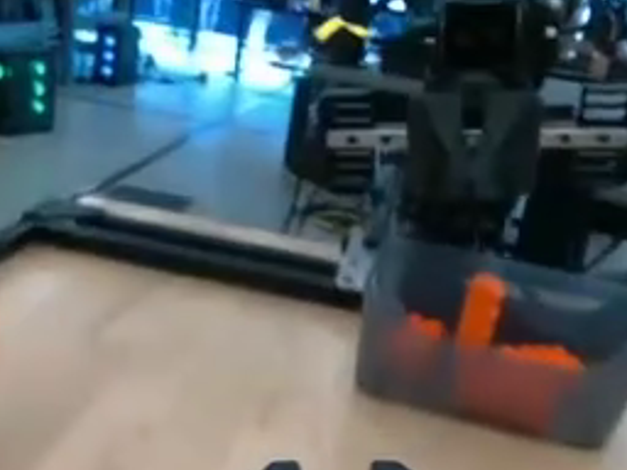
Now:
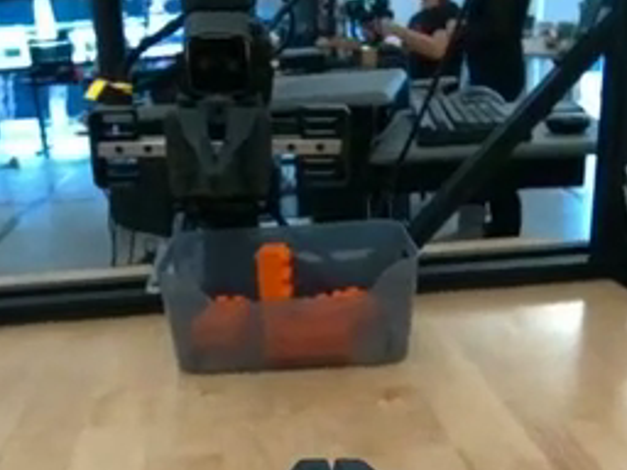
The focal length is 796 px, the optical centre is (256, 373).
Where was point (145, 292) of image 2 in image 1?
[334, 284]
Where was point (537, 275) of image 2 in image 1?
out of view
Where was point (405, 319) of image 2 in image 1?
[619, 407]
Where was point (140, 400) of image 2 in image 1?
[308, 409]
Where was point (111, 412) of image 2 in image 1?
[275, 415]
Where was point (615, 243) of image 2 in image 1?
out of view
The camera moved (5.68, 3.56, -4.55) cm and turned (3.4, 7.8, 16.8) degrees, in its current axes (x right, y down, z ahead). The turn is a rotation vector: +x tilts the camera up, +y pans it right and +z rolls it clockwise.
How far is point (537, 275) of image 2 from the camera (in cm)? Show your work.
Same point in image 1: out of view, so can't triangulate
Depth ≈ 75.5 cm
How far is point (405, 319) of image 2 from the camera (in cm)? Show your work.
Same point in image 1: (619, 407)
Lens distortion: small
With the camera's turn undone = (619, 407) rotated by (-3.4, -7.8, -16.8) degrees = (498, 365)
Parallax in x = 498 - 405 = 93 px
Pixels from centre = 498 - 256 = 242 px
Depth = (focal length · move right - pixels from centre · move ahead) / parallax = (796 · 5.68 - 242 · (-4.55)) / 93 = (4521.28 - (-1101.1)) / 93 = 5622.38 / 93 = 60.5 cm
